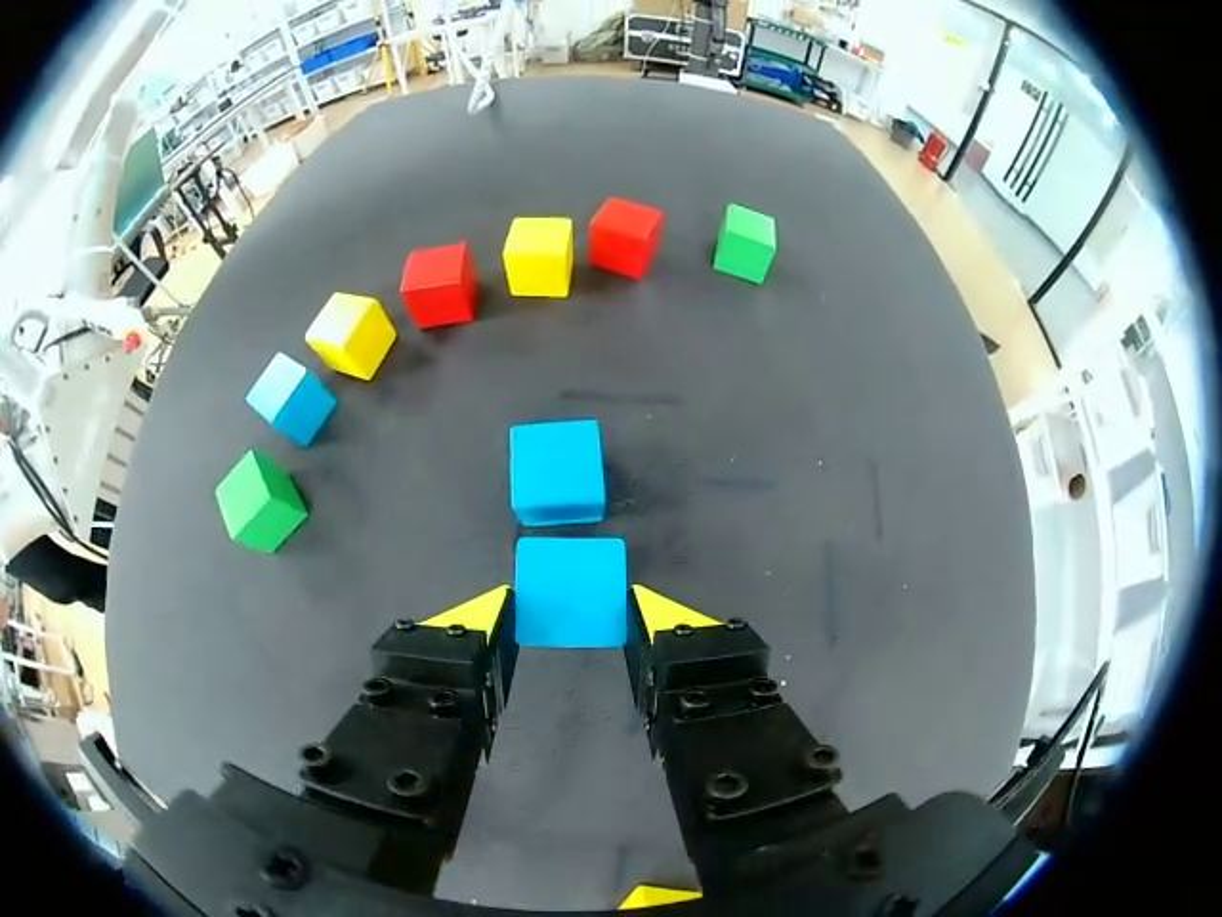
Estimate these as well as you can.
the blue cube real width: 28 mm.
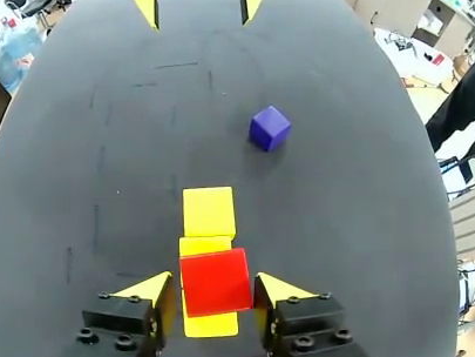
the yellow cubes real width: 30 mm.
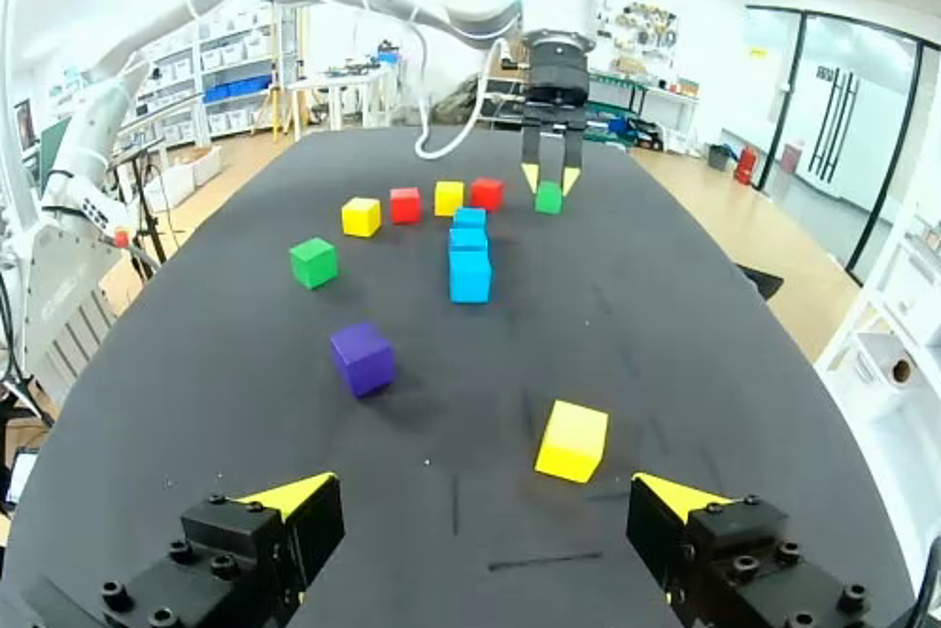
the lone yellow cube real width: 33 mm.
